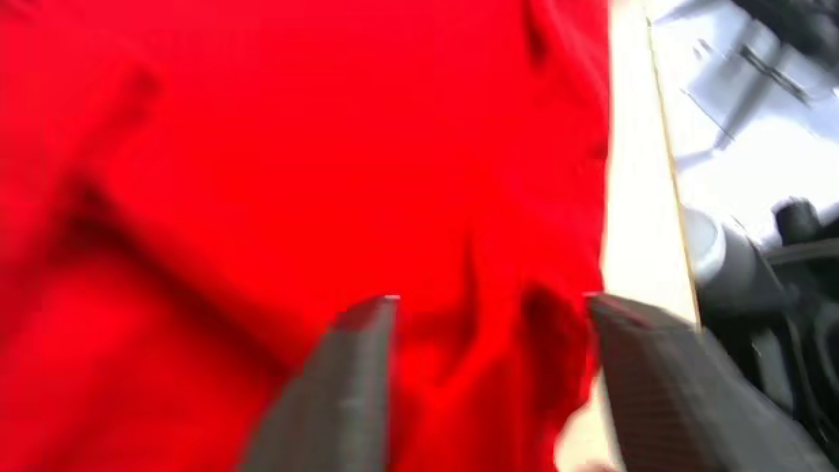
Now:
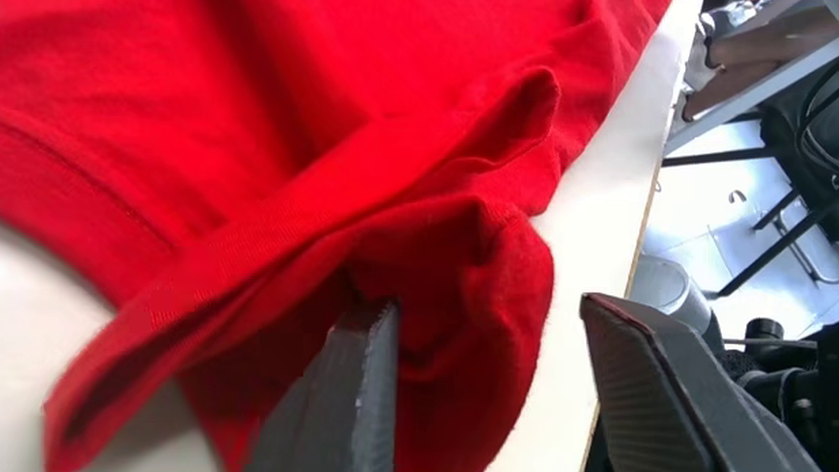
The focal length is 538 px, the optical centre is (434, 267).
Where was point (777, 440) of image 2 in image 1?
on the gripper
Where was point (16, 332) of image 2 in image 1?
out of view
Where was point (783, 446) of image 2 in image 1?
on the gripper
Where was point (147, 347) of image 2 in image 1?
on the gripper
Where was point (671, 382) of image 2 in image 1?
on the gripper
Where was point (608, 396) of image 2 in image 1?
on the gripper
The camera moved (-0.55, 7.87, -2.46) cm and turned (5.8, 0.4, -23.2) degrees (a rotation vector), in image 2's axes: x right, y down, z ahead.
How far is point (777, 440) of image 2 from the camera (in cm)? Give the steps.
Same point in image 1: it moves with the camera, so can't triangulate
Depth: about 6.1 cm
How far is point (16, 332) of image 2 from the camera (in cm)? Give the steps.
Same point in image 1: out of view, so can't triangulate
Depth: about 9.5 cm
